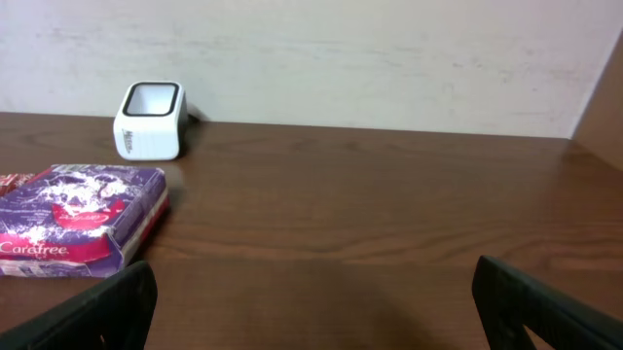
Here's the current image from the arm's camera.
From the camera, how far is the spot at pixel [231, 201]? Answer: About 40.1 centimeters.
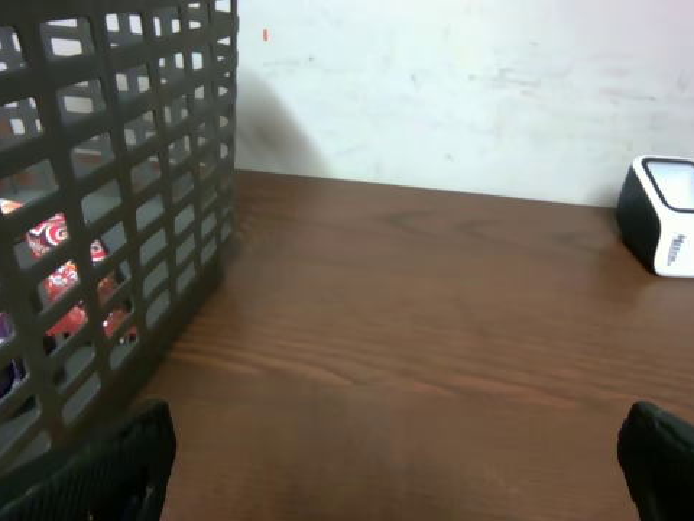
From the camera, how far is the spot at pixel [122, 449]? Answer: About 8.6 centimeters.
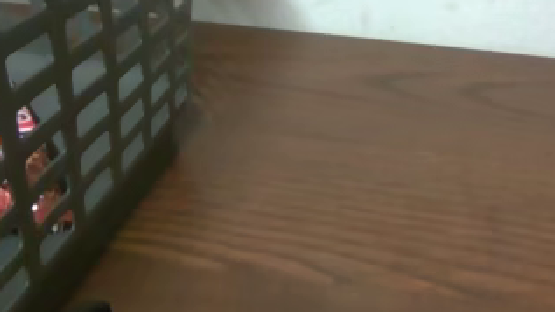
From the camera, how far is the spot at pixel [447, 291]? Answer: About 31.5 centimeters.
